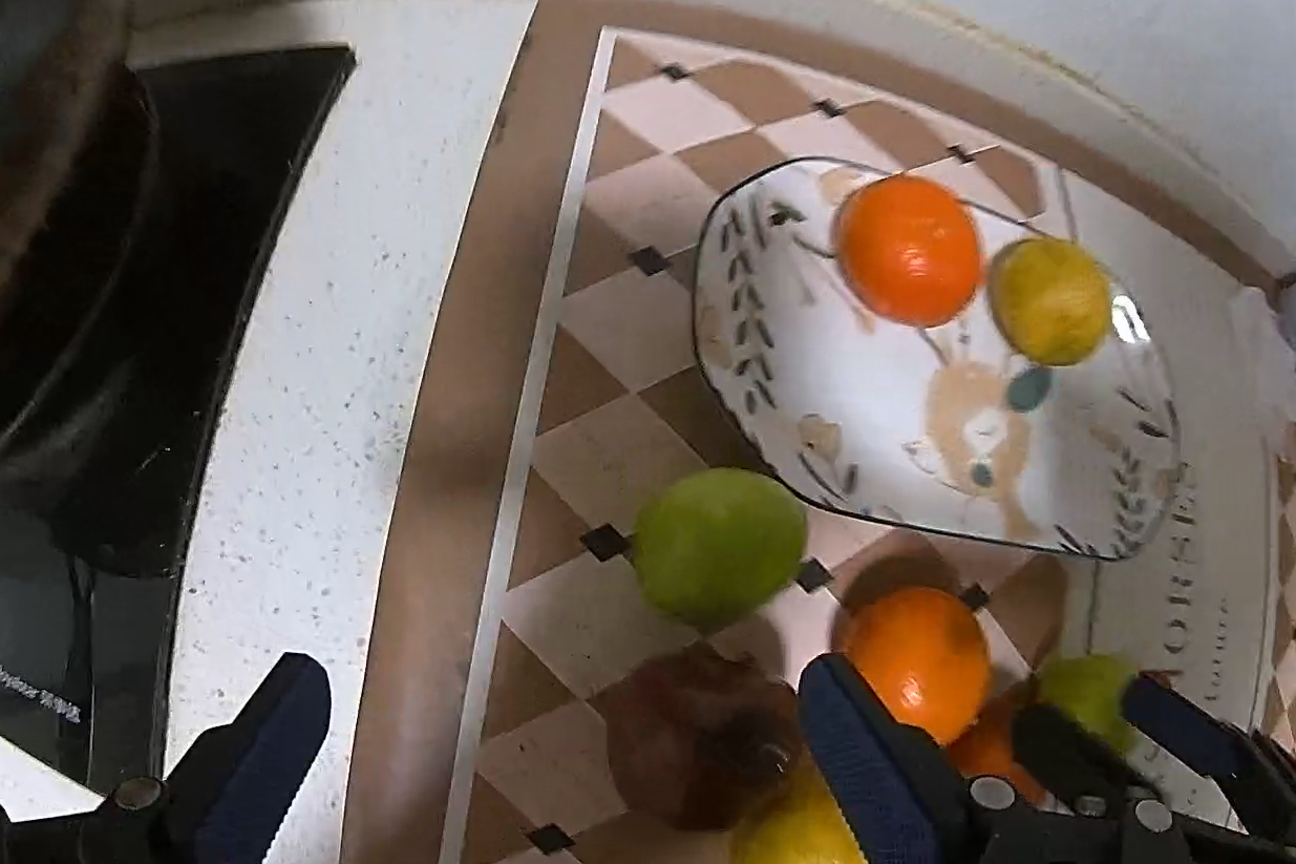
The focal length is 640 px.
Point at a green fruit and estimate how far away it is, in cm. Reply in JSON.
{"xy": [720, 542], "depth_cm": 19.3}
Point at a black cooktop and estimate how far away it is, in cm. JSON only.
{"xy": [64, 656], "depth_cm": 22.6}
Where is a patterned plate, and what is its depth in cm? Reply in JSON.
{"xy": [786, 354], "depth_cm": 24.3}
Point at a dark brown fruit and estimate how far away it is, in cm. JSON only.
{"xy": [705, 737], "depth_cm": 17.2}
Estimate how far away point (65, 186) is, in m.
0.152
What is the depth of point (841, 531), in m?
0.240
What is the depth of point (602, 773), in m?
0.225
